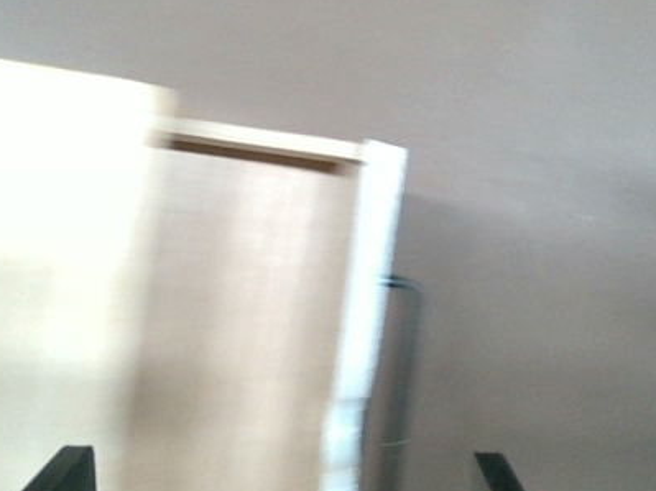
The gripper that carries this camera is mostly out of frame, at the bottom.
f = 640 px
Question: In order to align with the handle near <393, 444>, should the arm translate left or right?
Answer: Right

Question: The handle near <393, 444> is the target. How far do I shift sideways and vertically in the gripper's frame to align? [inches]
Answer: Right: 2.8 inches / down: 5.6 inches

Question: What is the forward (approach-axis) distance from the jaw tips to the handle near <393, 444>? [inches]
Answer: 14.8 inches

